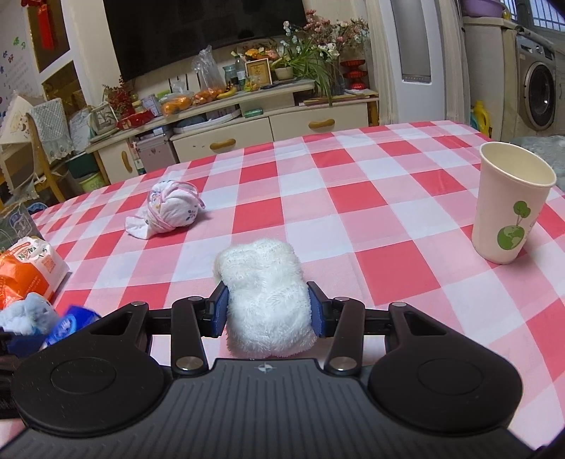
Q: Report the point-to-point distance between the point at (x=417, y=291) and the point at (x=149, y=262). Use millimetres. Format: JSON
A: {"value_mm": 236}
Q: distance the point at (x=95, y=148) and the point at (x=159, y=255)
Use millimetres. Format: JSON
A: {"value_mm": 1426}
Q: How far into the scene is the point at (x=387, y=322), counting from the camera, in millimetres? Format: JSON
A: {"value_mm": 83}
Q: How far away from the viewer does the point at (x=106, y=211) sit, in millimetres? Format: JSON
A: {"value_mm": 368}
Q: Is the point at (x=228, y=17) or is the point at (x=149, y=262) the farther one from the camera? Format: JSON
A: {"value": "point at (x=228, y=17)"}
Q: Say whether the point at (x=95, y=148) sits closer to the lens than the point at (x=159, y=255) does. Format: JSON
A: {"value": false}
Q: What is the depth value of the point at (x=417, y=291), in millimetres? Format: JSON
A: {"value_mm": 156}
